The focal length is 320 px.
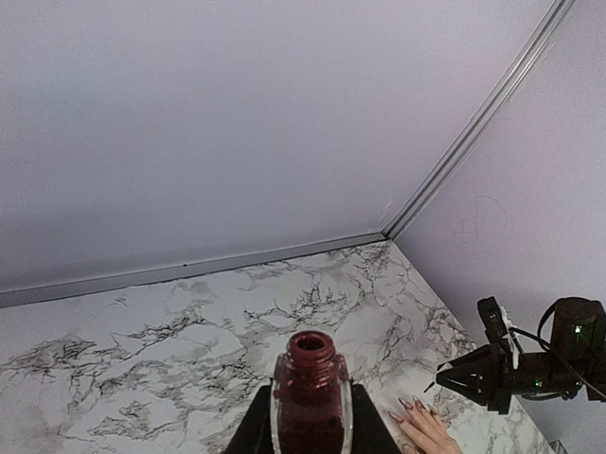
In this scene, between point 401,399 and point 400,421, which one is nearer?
point 400,421

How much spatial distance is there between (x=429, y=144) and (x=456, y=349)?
0.43 metres

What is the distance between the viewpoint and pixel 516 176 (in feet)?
1.94

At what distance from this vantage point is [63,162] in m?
0.23

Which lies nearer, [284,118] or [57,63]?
[57,63]

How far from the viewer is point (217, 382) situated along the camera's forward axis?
32.9cm

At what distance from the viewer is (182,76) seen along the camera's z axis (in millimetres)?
250

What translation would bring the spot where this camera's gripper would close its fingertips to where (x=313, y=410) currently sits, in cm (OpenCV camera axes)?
(0.0, -0.9, -2.1)

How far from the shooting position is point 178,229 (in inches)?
15.59

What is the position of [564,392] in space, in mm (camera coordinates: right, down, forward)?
(323, 201, 279)

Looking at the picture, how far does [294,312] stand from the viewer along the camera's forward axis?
1.526 ft

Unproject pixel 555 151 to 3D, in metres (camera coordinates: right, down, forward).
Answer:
(0.521, -0.172, 0.523)

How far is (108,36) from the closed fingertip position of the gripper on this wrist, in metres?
0.27

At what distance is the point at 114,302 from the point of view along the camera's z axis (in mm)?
331

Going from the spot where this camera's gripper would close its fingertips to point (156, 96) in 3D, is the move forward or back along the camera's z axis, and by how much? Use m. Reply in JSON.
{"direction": "forward", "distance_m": 0.156}

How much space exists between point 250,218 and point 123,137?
237 mm

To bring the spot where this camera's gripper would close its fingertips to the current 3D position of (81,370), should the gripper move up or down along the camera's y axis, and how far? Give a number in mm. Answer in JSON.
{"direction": "down", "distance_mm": 90}

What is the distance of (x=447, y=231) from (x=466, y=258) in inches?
3.19

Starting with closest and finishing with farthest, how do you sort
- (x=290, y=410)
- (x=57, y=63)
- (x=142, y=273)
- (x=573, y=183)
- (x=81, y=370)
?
1. (x=290, y=410)
2. (x=57, y=63)
3. (x=81, y=370)
4. (x=142, y=273)
5. (x=573, y=183)

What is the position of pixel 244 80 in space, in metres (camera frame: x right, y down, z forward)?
(-0.064, -0.152, 0.290)

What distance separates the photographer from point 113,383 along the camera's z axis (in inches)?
10.43

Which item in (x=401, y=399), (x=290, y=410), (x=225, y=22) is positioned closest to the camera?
(x=290, y=410)

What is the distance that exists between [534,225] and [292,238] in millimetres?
520

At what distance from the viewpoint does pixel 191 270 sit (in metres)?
0.43

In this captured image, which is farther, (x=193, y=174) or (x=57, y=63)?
(x=193, y=174)

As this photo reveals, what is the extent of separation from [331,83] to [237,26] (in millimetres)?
147

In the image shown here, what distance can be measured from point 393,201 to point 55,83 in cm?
67.2
